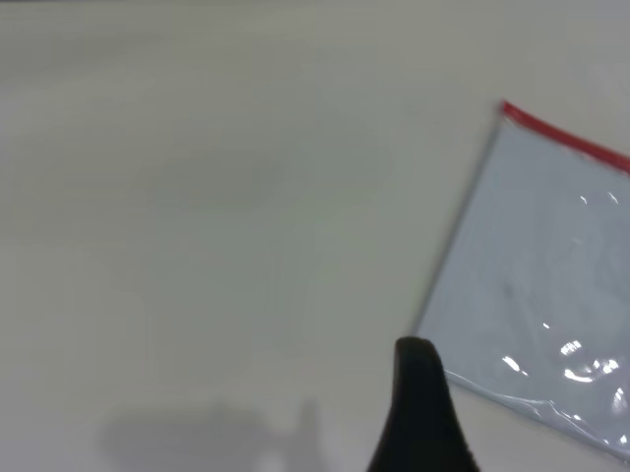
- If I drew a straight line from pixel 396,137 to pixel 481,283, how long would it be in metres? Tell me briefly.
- Around 0.129 meters, point to point.
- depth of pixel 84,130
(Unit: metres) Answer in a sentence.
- Its depth is about 0.424 meters.
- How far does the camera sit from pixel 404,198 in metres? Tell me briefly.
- Roughly 0.448 meters from the viewpoint.
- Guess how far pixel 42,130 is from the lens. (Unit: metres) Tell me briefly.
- Approximately 0.420 meters.
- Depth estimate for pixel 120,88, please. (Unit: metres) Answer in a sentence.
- That's 0.440 meters.
